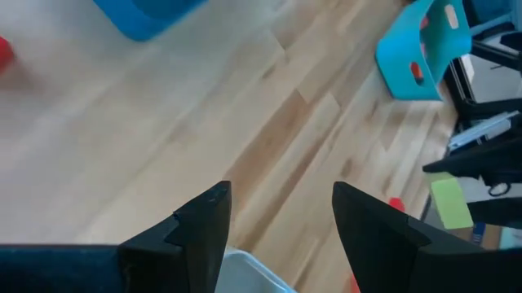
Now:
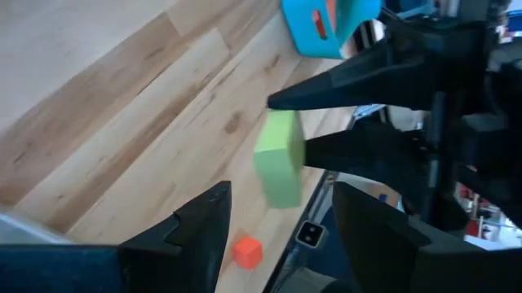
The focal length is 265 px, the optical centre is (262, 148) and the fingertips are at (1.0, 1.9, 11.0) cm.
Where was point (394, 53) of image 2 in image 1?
out of view
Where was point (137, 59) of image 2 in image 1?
[280, 129]
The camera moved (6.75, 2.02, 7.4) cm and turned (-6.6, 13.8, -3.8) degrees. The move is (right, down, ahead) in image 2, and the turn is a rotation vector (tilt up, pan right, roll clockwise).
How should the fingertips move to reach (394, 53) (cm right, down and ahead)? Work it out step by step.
Match in image 1: out of view, so can't triangulate
Depth ~ 13.9 cm
Right of the camera = (x - centre x) * depth / focal length = (394 - 262) * 13.9 / 265 = 6.9 cm
Down from the camera = (y - centre y) * depth / focal length = (53 - 148) * 13.9 / 265 = -5.0 cm
Offset = (right, down, depth) - fingertips = (6.9, -5.0, 13.9) - (1.0, 1.9, 11.0) = (5.9, -6.9, 2.9) cm
Between the fingers? no
